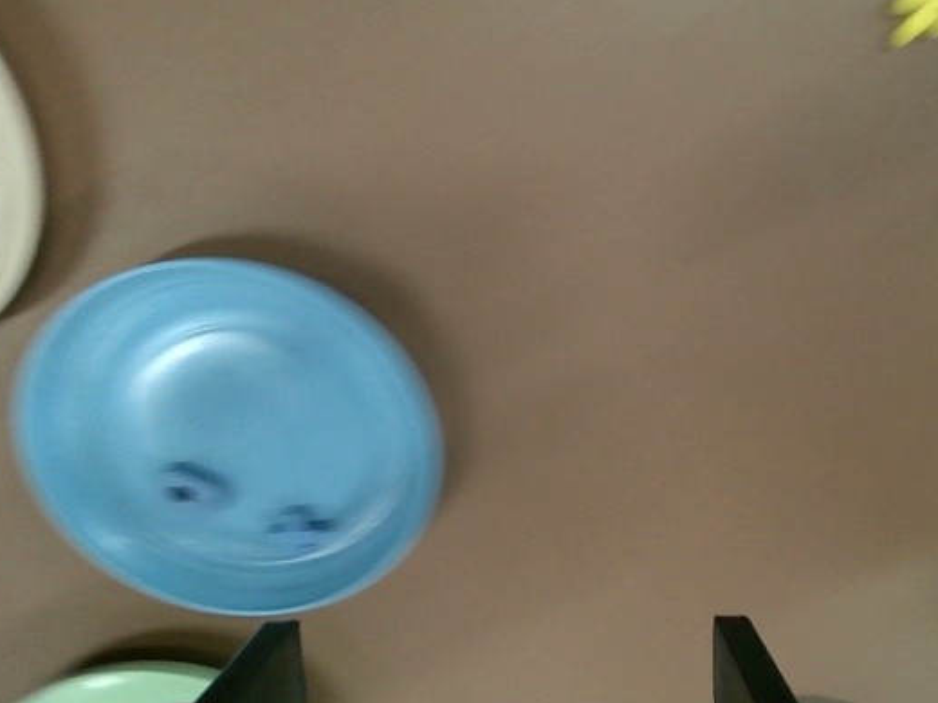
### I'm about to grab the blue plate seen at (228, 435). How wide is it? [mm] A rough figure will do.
203 millimeters

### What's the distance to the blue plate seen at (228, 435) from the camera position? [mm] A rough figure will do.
366 millimeters

